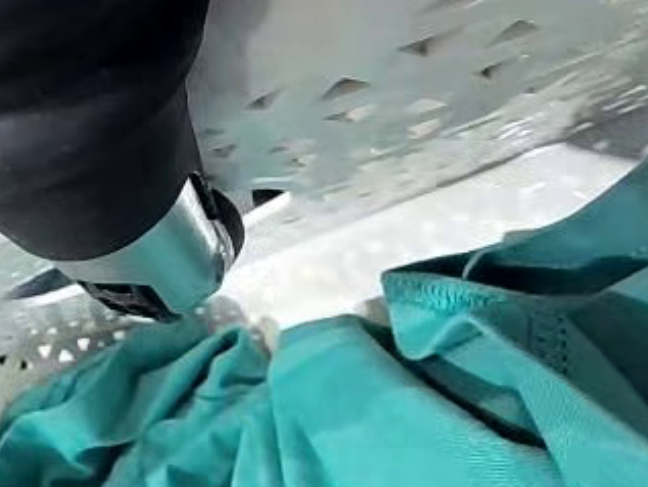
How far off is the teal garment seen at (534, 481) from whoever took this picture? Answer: Roughly 11.6 centimetres.
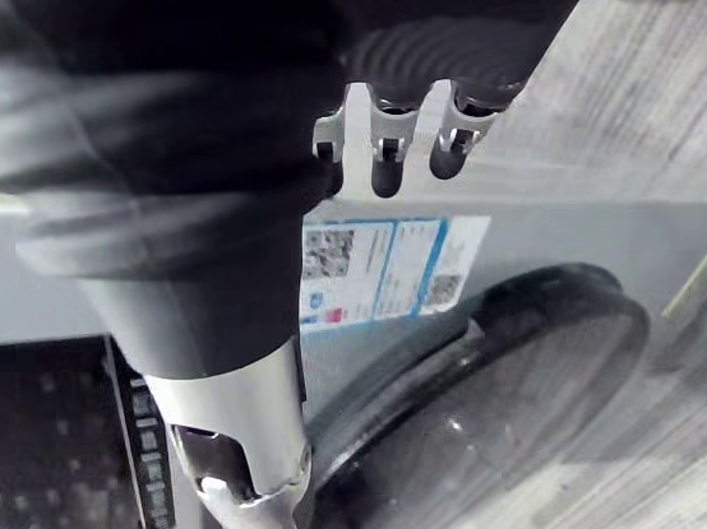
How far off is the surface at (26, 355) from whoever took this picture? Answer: Roughly 12.9 centimetres.
